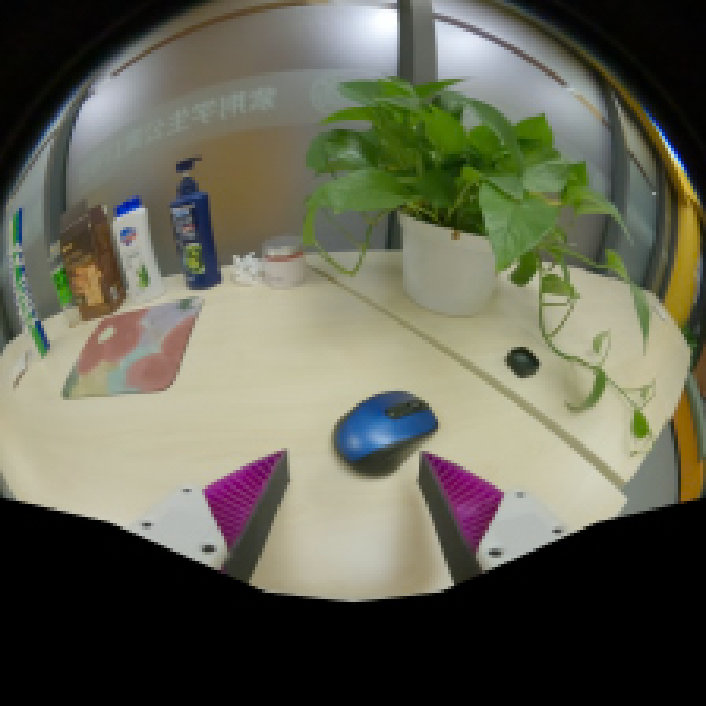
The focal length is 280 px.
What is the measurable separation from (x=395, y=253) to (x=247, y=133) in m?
0.43

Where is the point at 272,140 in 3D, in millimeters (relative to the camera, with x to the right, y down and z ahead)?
(-170, -445, 430)

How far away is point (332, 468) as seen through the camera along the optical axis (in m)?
0.21

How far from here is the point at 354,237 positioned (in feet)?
2.05

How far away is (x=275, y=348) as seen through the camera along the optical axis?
1.048 feet

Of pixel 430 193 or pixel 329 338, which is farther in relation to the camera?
pixel 329 338

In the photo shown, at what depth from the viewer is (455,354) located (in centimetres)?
32.6

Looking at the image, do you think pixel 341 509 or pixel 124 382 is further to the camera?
pixel 124 382

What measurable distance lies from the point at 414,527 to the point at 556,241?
424 mm

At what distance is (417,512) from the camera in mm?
182

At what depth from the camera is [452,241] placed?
0.955 ft

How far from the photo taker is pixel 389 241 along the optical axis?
2.069 feet

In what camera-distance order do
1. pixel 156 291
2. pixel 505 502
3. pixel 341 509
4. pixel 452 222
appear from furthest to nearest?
pixel 156 291 → pixel 452 222 → pixel 341 509 → pixel 505 502

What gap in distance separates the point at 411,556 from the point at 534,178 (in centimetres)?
38.8

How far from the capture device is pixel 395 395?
235 mm

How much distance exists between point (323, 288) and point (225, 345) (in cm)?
18.4

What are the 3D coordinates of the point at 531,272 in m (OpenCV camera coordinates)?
(0.250, -0.112, 0.317)

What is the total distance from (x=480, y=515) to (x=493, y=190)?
22.4 centimetres

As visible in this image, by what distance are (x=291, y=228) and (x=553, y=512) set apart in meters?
0.68

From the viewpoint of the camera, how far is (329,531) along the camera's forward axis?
170 millimetres

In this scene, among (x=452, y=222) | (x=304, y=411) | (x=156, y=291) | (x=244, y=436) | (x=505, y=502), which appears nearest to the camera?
(x=505, y=502)

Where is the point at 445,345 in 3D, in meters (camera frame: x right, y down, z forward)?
(0.117, -0.009, 0.336)
